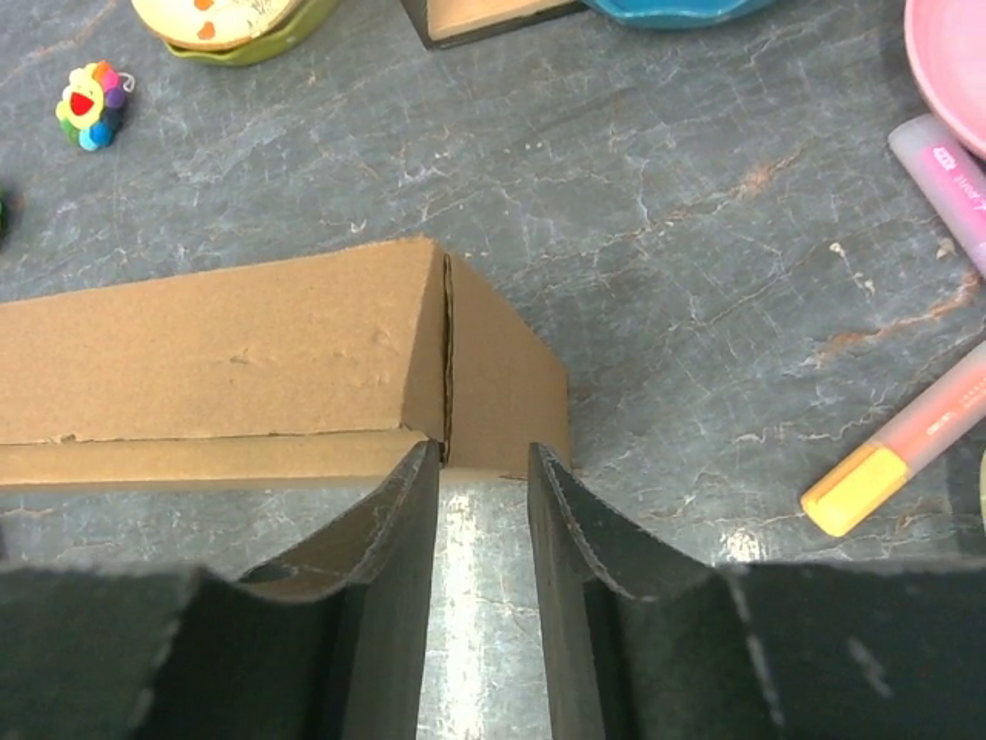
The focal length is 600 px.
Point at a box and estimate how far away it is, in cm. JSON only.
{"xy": [302, 370], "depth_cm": 15.8}
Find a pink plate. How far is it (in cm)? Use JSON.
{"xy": [943, 30], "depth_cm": 29.5}
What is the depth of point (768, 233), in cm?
32.0
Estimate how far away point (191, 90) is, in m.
0.47
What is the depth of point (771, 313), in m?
0.31
